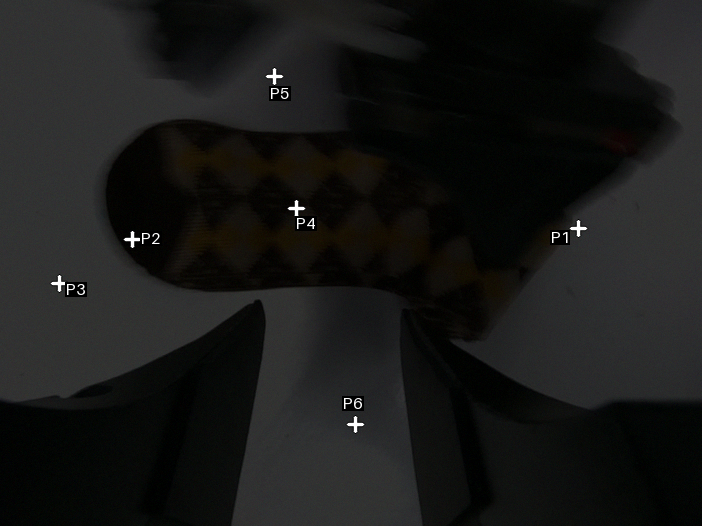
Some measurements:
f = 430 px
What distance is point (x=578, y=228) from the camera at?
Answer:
Relative to the camera, point (x=578, y=228) sits at a depth of 23.7 centimeters.
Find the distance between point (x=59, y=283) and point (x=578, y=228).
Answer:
The vector from point (x=59, y=283) to point (x=578, y=228) has a length of 28.8 centimeters.
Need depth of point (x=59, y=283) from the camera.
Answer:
Seen from the camera, point (x=59, y=283) lies at a depth of 23.4 centimeters.
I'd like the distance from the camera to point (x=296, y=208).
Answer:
Point (x=296, y=208) sits 23.0 centimeters from the camera.
